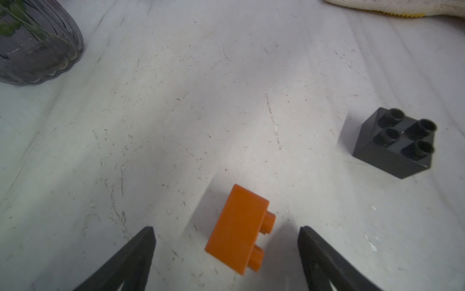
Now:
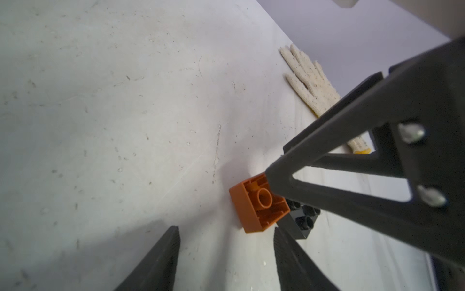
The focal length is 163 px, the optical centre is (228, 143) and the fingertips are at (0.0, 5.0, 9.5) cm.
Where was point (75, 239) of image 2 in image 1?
[193, 225]
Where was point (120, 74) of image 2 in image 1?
[172, 99]
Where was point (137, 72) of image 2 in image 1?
[182, 90]
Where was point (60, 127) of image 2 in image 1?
[154, 155]
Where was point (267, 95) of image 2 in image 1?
[306, 34]
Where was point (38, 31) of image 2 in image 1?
[120, 102]
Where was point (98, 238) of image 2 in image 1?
[206, 221]
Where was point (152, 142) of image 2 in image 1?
[214, 137]
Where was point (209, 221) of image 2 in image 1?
[290, 183]
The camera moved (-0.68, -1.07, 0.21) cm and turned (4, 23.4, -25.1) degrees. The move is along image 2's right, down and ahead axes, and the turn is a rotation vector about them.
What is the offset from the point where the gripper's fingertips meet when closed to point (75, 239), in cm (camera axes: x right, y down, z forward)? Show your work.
In image 1: (193, 225)
Lens distortion: small
Corrected for the turn = (193, 225) rotated by (-4, -23.4, 25.1) degrees = (62, 216)
Disparity in y = 216 - 239 = -23 px
Pixels from centre = 216 - 143 = 73 px
Depth = (focal length * move down - pixels from centre * move ahead) / disparity = (163 * (-1.07) - 73 * 0.21) / (-23) = (-174.41 - 15.33) / (-23) = -189.74 / (-23) = 8.2 cm
Right of the camera ≈ -7.7 cm
Down from the camera ≈ 4.6 cm
From the fingertips = (right, down, depth) - fingertips = (-7.7, 4.6, 8.2) - (0.0, 5.0, 9.5) = (-7.7, -0.4, -1.3) cm
Between the fingers? no
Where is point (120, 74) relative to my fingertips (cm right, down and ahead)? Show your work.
In image 1: (172, 99)
Lens distortion: small
Corrected for the turn = (172, 99) rotated by (-4, -23.4, 25.1) degrees = (115, 62)
Disparity in y = 62 - 74 = -12 px
Pixels from centre = 62 - 143 = -81 px
Depth = (focal length * move down - pixels from centre * move ahead) / disparity = (163 * (-1.07) - (-81) * 0.21) / (-12) = (-174.41 - (-17.01)) / (-12) = -157.4 / (-12) = 13.1 cm
Right of the camera ≈ -8.6 cm
Down from the camera ≈ -5.2 cm
From the fingertips = (right, down, depth) - fingertips = (-8.6, -5.2, 13.1) - (0.0, 5.0, 9.5) = (-8.6, -10.2, 3.6) cm
Between the fingers? no
